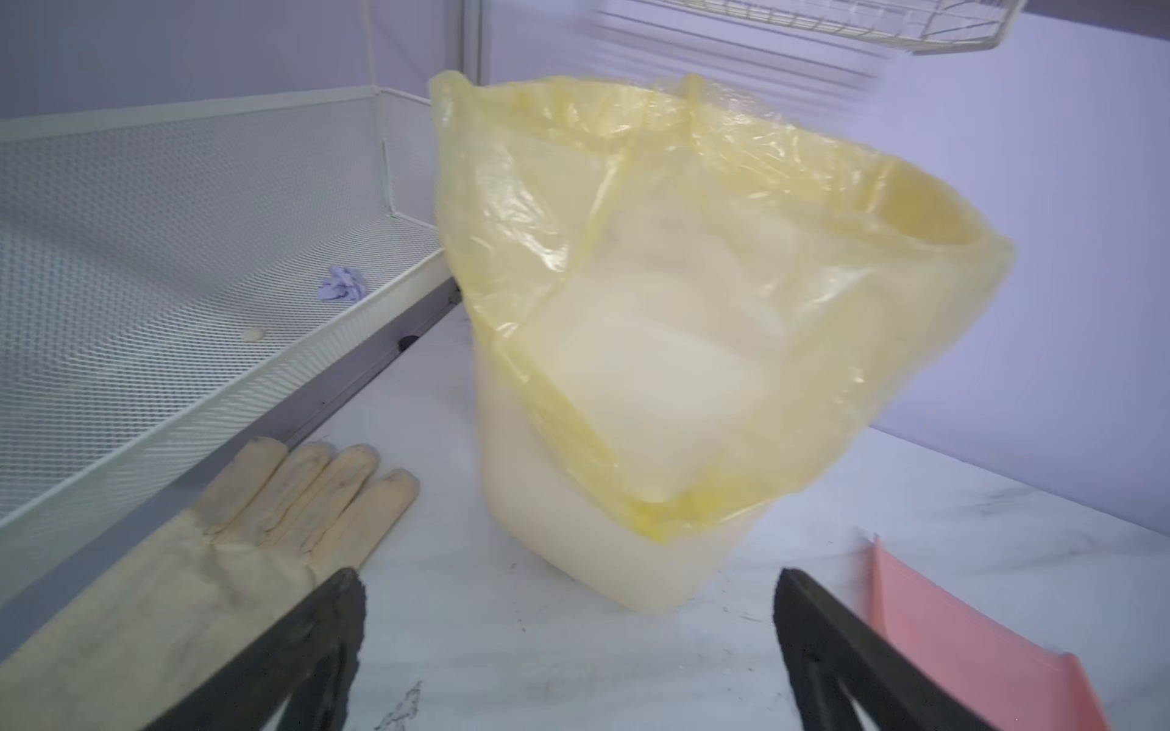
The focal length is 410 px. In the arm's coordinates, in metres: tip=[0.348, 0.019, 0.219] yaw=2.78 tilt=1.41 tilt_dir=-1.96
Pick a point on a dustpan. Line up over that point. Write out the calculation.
Dustpan: at (949, 619)
Going straight down, the gripper lands: below the image
Gap right in the image ≈ 0.338 m
Gap up in the image ≈ 0.101 m
Image right, in the arm's axes = (cos(yaw), sin(yaw)) = (cos(2.78), sin(2.78)) = (-0.935, 0.354)
Image up, in the arm's axes = (-sin(yaw), cos(yaw)) = (-0.354, -0.935)
Move = gap right · image right + gap up · image up = 0.338 · (-0.935, 0.354) + 0.101 · (-0.354, -0.935) = (-0.352, 0.025) m
New position = tip + move = (0.348, 0.019) + (-0.352, 0.025) = (-0.004, 0.044) m
Distance to move = √((-0.352)² + 0.025²) = 0.353 m
Lined up already (within 0.02 m)? 0.353 ≥ 0.02, so no
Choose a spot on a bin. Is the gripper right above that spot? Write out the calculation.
Bin: at (665, 379)
Going straight down, the gripper lands: below the image
Gap right in the image ≈ 0.032 m
Gap up in the image ≈ 0.068 m
Image right, in the arm's axes = (cos(yaw), sin(yaw)) = (cos(2.78), sin(2.78)) = (-0.935, 0.354)
Image up, in the arm's axes = (-sin(yaw), cos(yaw)) = (-0.354, -0.935)
Move = gap right · image right + gap up · image up = 0.032 · (-0.935, 0.354) + 0.068 · (-0.354, -0.935) = (-0.054, -0.052) m
New position = tip + move = (0.348, 0.019) + (-0.054, -0.052) = (0.294, -0.033) m
Distance to move = √((-0.054)² + (-0.052)²) = 0.075 m
Lined up (within 0.02 m)? 0.075 ≥ 0.02, so no
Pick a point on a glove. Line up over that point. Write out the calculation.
Glove: at (254, 525)
Going straight down, the gripper lands: below the image
Gap right in the image ≈ -0.186 m
Gap up in the image ≈ 0.123 m
Image right, in the arm's axes = (cos(yaw), sin(yaw)) = (cos(2.78), sin(2.78)) = (-0.935, 0.354)
Image up, in the arm's axes = (-sin(yaw), cos(yaw)) = (-0.354, -0.935)
Move = gap right · image right + gap up · image up = -0.186 · (-0.935, 0.354) + 0.123 · (-0.354, -0.935) = (0.130, -0.181) m
New position = tip + move = (0.348, 0.019) + (0.130, -0.181) = (0.478, -0.162) m
Distance to move = √(0.130² + (-0.181)²) = 0.223 m
Lined up already (within 0.02 m)? 0.223 ≥ 0.02, so no
